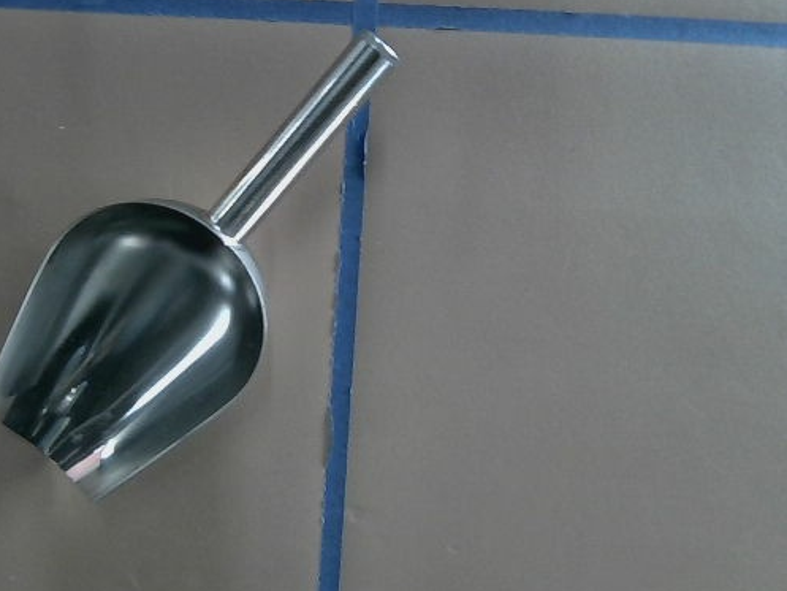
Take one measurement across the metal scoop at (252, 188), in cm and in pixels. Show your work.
Actual span ~ 23.4 cm
Edges: (39, 449), (376, 38)
Span in the image = sqrt((376 - 39)**2 + (449 - 38)**2) = 531 px
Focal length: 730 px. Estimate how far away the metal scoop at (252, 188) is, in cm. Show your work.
Depth = focal length * actual span / span in the image = 730 * 23.4 / 531 = 32.2 cm
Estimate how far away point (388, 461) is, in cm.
34.3
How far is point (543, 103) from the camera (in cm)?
32.2
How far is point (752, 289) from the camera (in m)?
0.327
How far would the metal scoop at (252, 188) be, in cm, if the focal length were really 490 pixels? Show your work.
Depth = focal length * actual span / span in the image = 490 * 23.4 / 531 = 21.6 cm
